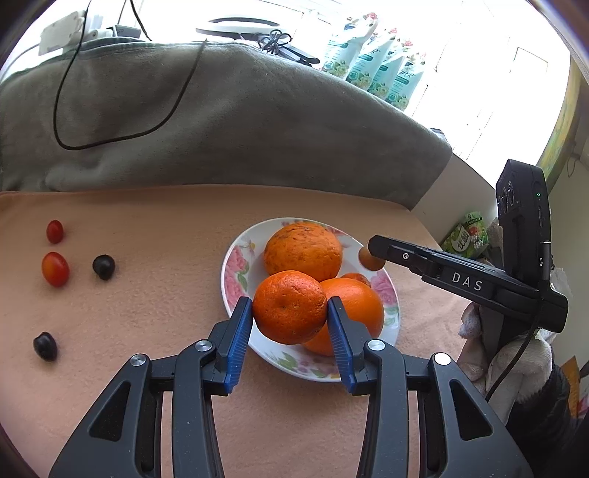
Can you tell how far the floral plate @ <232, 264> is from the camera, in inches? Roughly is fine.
~8 in
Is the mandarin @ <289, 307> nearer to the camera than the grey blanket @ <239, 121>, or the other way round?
the mandarin
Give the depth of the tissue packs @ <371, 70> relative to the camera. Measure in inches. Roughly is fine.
~14 in
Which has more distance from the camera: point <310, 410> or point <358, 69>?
point <358, 69>
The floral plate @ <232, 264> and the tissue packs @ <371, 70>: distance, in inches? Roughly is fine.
~20 in
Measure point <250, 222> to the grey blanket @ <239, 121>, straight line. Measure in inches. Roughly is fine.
~5 in
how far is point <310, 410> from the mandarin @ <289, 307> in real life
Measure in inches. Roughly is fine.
~4 in
